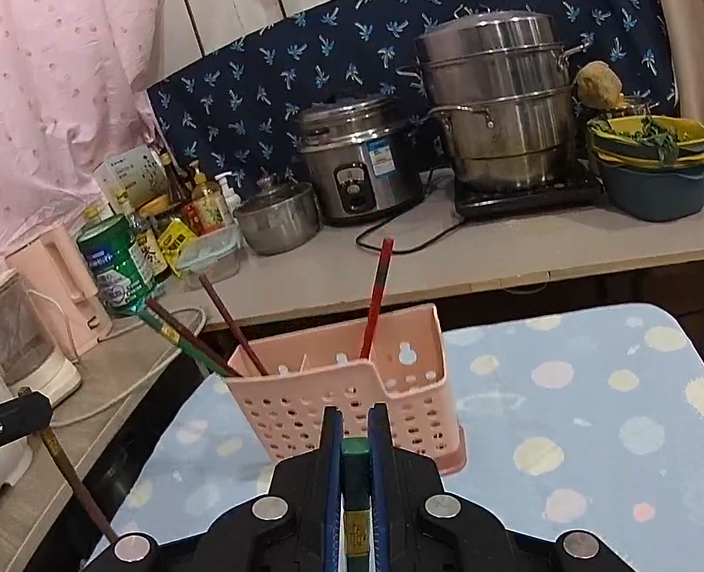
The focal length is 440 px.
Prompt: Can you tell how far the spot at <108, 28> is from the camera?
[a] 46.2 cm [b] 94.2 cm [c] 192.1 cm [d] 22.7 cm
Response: [b]

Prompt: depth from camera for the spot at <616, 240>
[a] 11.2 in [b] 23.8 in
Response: [b]

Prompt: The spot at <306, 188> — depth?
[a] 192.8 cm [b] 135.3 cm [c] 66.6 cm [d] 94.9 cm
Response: [d]

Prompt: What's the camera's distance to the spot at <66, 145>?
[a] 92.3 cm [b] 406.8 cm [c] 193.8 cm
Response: [a]

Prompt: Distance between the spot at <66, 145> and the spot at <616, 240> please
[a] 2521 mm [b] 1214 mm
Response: [b]

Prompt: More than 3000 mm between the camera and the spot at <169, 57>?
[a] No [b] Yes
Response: [a]

